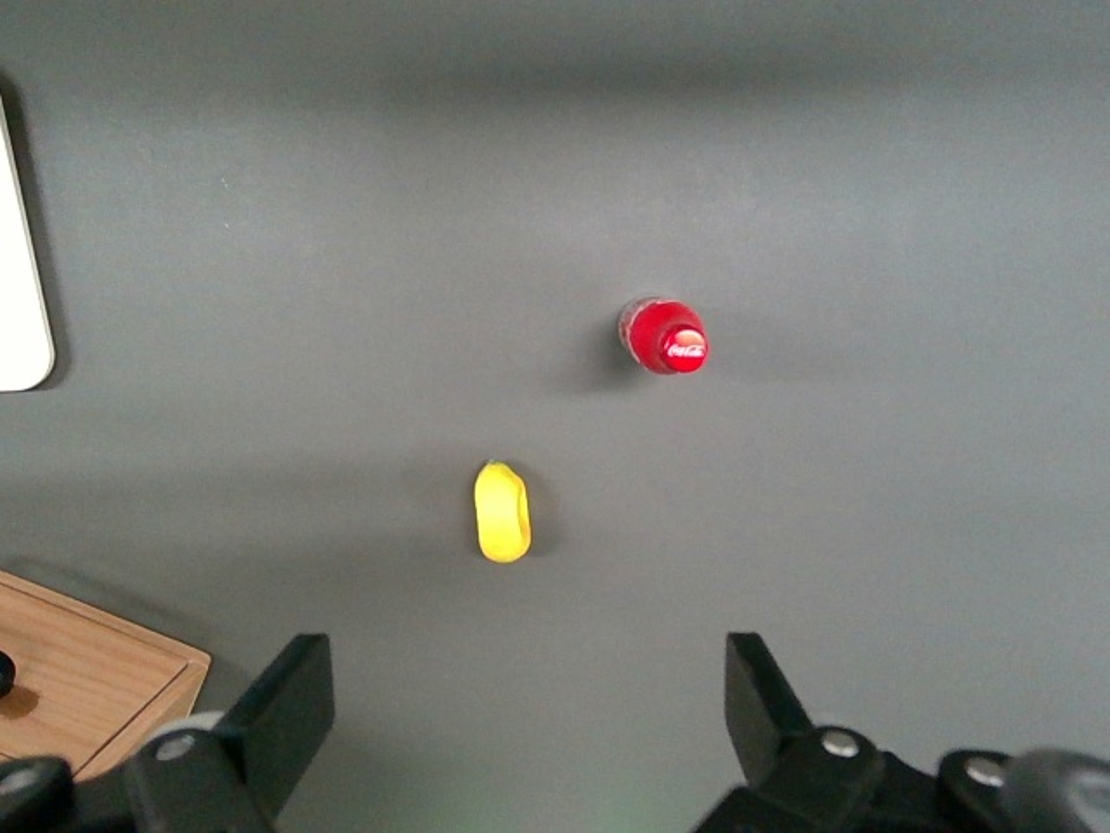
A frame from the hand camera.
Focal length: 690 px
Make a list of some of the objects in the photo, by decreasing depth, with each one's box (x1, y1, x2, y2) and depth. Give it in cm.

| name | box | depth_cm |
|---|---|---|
| yellow plastic object | [473, 462, 531, 564] | 55.6 |
| red bottle | [619, 297, 709, 375] | 45.3 |

